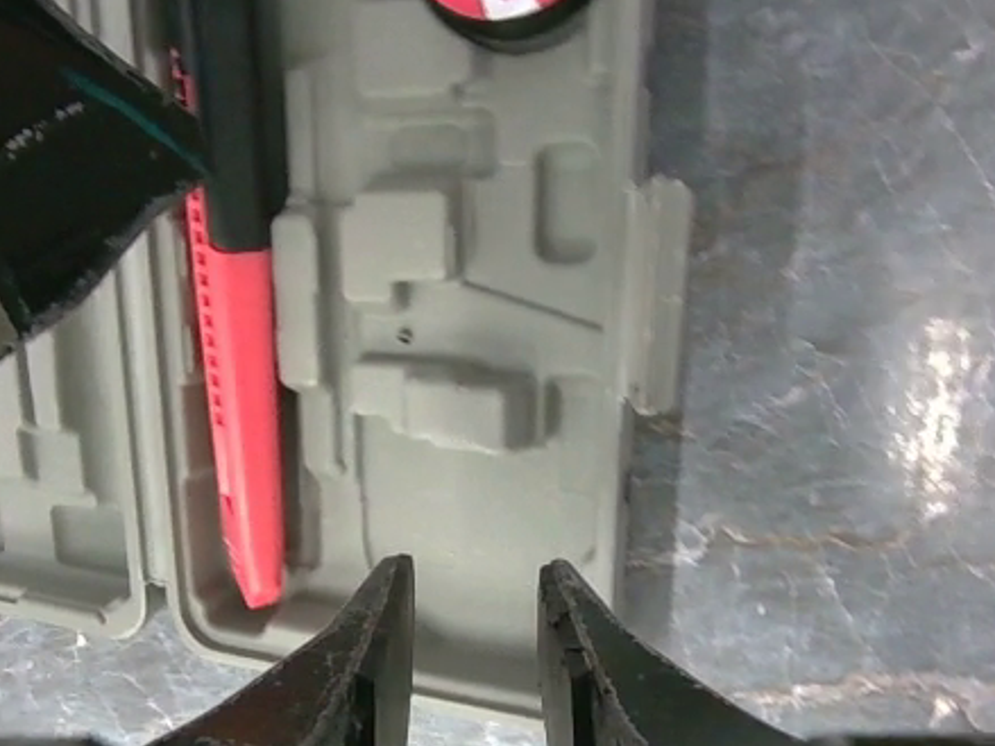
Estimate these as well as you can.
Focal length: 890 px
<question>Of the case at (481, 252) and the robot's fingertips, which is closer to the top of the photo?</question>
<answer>the case at (481, 252)</answer>
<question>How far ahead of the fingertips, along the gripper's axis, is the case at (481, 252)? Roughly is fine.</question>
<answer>9 cm</answer>
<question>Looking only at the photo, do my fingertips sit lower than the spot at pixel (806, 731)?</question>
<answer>no</answer>
